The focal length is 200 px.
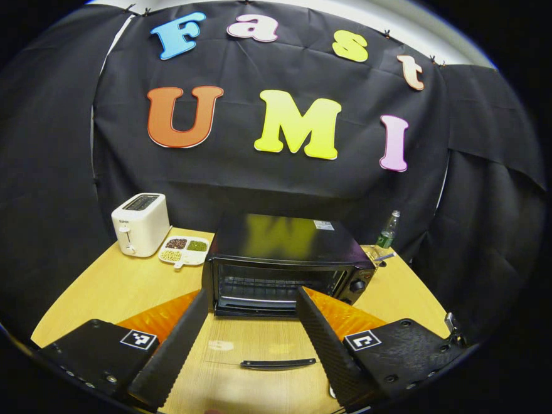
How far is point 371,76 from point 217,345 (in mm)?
1172

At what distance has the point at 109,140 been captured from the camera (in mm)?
547

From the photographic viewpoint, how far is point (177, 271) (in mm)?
470

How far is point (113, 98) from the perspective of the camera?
48.1cm

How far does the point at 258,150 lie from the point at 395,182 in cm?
63.2

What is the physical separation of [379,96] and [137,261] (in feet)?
3.835

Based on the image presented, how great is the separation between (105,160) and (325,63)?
3.389 ft

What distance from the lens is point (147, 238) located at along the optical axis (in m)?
0.479

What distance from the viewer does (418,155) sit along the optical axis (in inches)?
29.55

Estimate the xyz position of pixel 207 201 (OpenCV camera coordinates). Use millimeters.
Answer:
(-263, -24, 746)

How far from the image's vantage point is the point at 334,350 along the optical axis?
68 millimetres

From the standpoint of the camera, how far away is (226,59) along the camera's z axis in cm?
56.5

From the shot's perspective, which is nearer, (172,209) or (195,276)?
(195,276)

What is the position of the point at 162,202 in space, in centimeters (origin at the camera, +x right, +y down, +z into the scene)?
(-37.2, -1.9, 58.7)

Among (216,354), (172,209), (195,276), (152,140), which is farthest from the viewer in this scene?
(172,209)

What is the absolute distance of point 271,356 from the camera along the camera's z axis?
277mm

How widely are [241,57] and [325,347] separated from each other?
91.5 cm

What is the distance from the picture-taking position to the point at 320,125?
723mm

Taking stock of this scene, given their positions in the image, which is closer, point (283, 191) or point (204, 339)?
point (204, 339)

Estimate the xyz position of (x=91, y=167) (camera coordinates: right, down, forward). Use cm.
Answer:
(-73.1, -18.5, 53.4)

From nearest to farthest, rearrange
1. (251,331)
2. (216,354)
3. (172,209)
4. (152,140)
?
(216,354)
(251,331)
(152,140)
(172,209)

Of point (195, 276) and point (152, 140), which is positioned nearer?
point (195, 276)

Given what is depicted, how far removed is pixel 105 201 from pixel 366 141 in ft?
3.808
